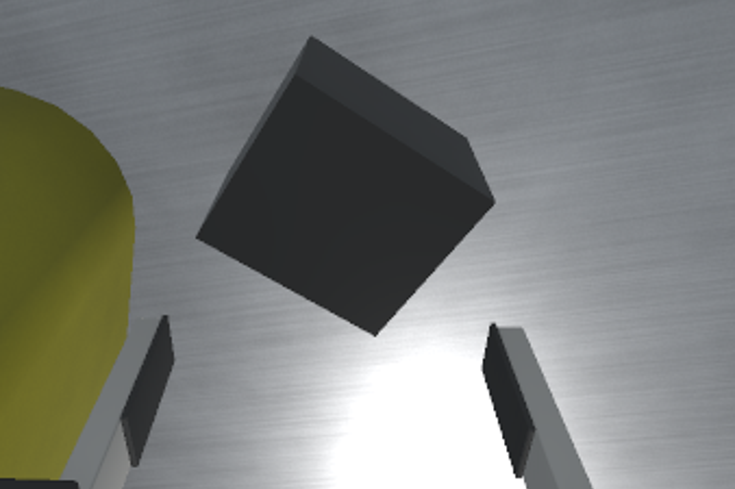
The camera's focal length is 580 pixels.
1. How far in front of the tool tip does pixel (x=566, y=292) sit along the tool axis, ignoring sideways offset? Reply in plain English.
Along where the gripper points, the separation between its tips and pixel (x=566, y=292) is 5.7 cm.
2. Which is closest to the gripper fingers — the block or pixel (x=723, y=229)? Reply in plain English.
Between the block and pixel (x=723, y=229), my fingertips are closest to the block.
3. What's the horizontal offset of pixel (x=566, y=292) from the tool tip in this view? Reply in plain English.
Laterally, pixel (x=566, y=292) lies away from the gripper tips by 7.3 cm right.
